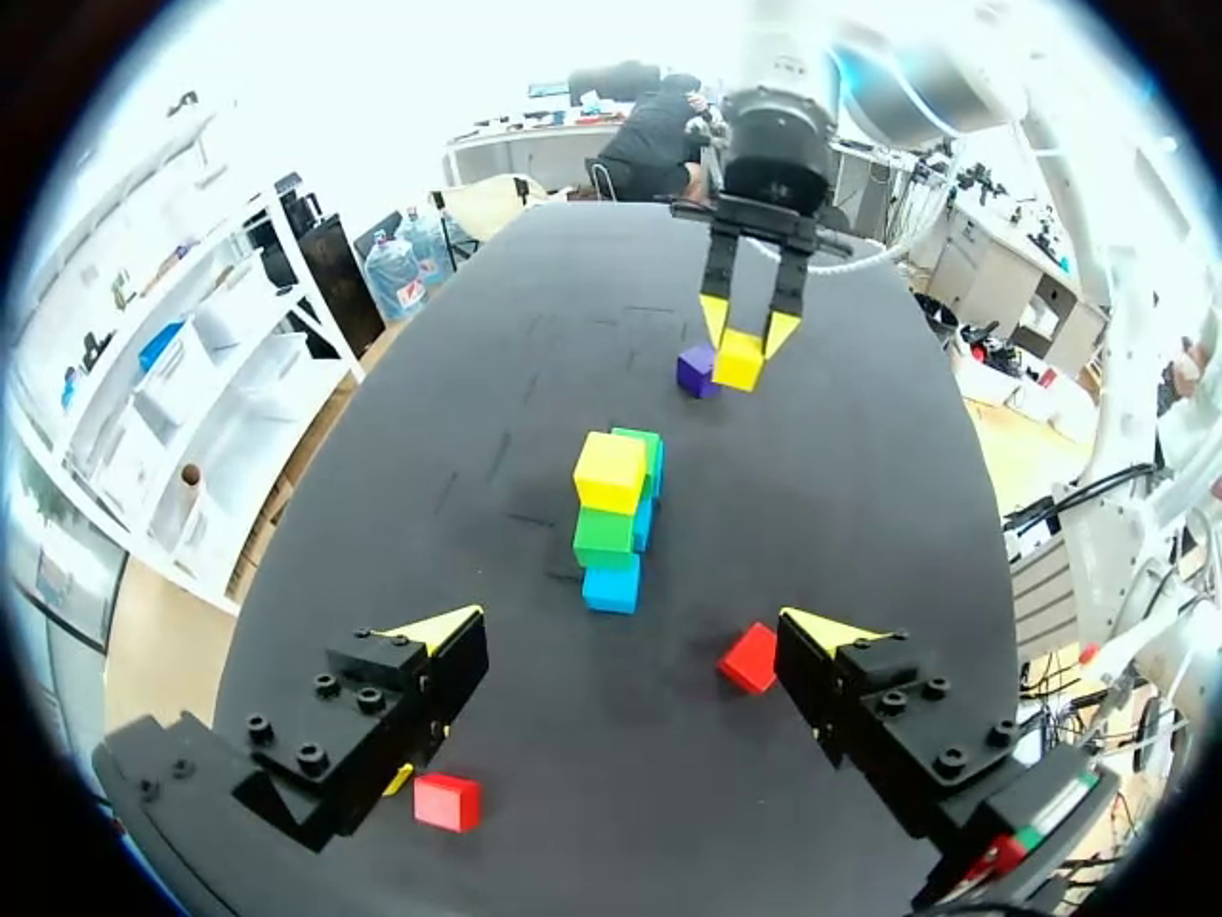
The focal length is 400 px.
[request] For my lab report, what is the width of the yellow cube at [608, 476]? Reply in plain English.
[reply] 1.3 inches, roughly.
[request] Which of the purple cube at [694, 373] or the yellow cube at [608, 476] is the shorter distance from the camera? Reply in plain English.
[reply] That would be the yellow cube.
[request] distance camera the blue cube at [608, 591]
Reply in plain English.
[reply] It's about 8.7 inches away.
